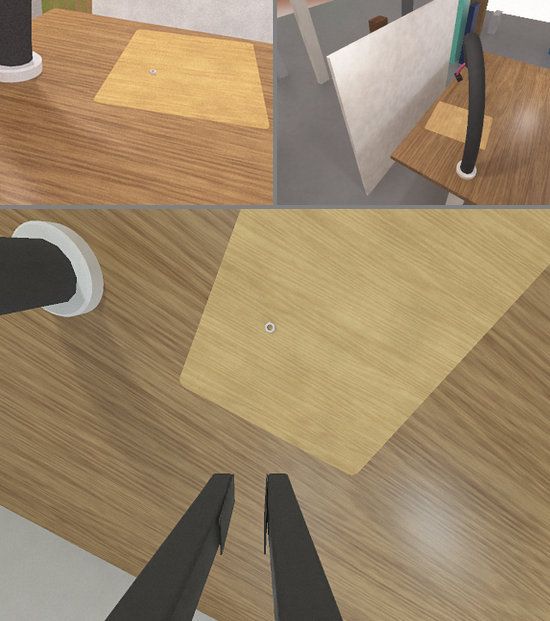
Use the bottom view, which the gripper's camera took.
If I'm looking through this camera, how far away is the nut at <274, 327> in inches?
12.1 in.
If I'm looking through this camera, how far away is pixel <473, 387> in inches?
12.0 in.
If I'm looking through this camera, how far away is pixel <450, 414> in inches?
12.7 in.
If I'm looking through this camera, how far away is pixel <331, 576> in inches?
19.6 in.
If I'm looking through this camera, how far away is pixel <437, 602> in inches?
19.0 in.
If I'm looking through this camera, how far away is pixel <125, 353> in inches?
14.2 in.
